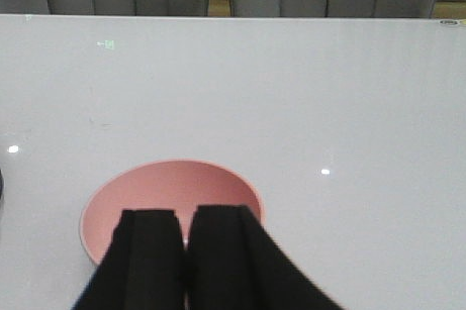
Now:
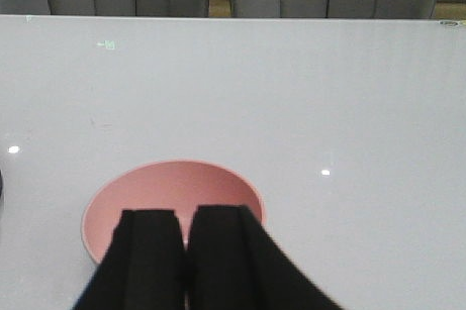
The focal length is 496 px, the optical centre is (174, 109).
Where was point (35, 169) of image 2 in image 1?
[35, 169]
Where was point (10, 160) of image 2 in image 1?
[10, 159]
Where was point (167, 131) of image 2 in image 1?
[166, 131]
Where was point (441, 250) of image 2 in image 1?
[441, 250]
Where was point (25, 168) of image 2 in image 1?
[25, 167]
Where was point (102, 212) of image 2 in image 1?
[101, 212]
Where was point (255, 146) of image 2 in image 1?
[254, 146]
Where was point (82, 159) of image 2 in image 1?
[81, 158]
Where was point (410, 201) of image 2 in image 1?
[410, 200]
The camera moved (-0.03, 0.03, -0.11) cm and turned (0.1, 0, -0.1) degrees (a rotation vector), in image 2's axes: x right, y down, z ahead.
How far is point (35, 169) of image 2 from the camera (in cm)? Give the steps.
Same point in image 1: (35, 169)
Lens distortion: small
Corrected for the turn = (35, 169) rotated by (-0.1, 0, 0.1) degrees = (35, 170)
Parallax in y = 170 - 169 = 1 px, too small to triangulate
Depth ≈ 53.8 cm
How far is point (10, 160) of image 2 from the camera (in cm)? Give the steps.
Same point in image 1: (10, 159)
Lens distortion: small
Corrected for the turn = (10, 159) rotated by (-0.1, 0, 0.1) degrees = (10, 160)
Parallax in x = 10 - 10 = 0 px, too small to triangulate
Depth ≈ 55.7 cm
